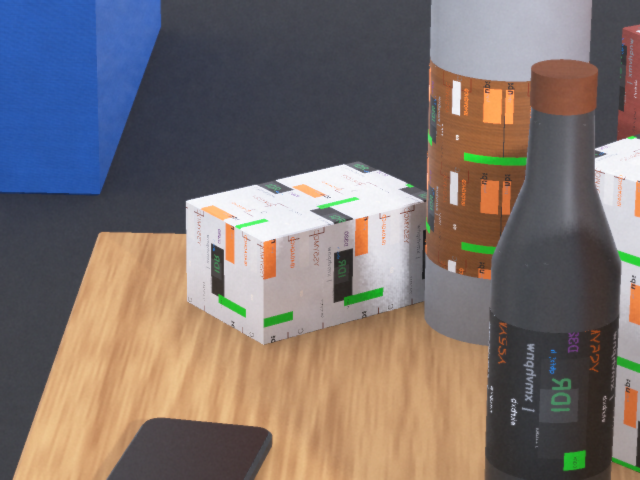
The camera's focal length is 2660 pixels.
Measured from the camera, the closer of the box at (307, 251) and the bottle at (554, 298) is the bottle.
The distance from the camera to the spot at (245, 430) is 1.36 m.
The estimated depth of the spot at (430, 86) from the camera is 1.47 m.
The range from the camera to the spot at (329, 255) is 1.49 m.
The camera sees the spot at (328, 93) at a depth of 4.40 m.
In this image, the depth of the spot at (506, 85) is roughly 1.43 m.
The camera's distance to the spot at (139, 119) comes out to 4.27 m.
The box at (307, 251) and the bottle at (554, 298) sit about 0.30 m from each other.
